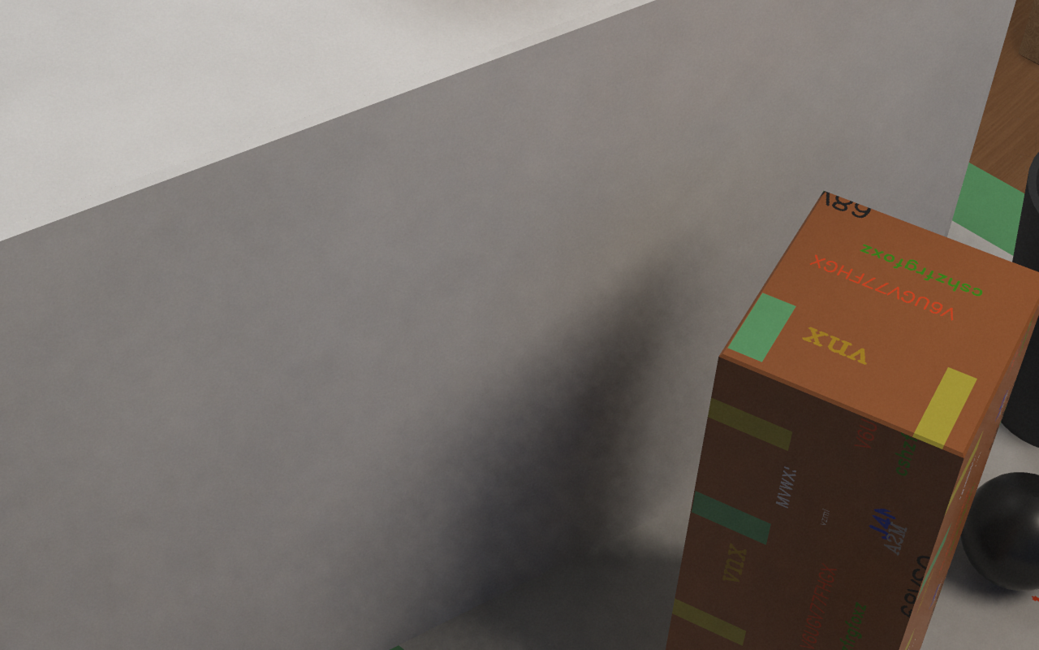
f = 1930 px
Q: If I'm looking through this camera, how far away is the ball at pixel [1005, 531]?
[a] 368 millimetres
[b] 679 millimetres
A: b
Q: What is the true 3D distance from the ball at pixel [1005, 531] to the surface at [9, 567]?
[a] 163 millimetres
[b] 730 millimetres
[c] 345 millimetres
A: c
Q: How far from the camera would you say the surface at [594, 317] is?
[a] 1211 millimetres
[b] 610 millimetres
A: b
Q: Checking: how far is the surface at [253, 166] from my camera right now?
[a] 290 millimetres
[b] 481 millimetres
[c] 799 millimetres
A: b
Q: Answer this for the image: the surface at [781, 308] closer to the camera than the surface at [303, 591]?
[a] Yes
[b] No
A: a
